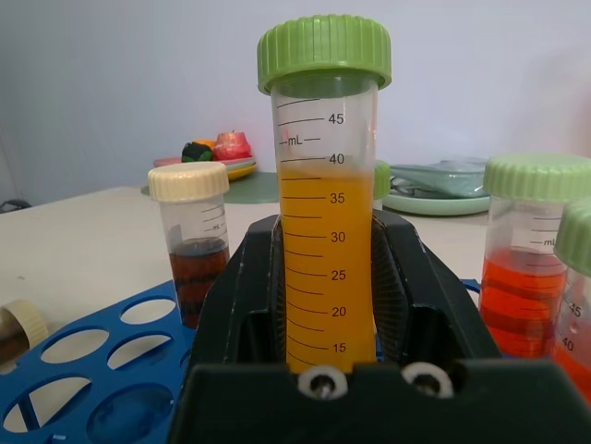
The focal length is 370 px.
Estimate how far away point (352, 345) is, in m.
0.098
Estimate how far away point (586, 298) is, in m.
0.090
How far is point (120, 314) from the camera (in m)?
0.194
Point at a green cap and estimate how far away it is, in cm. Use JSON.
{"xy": [319, 42], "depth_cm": 7.7}
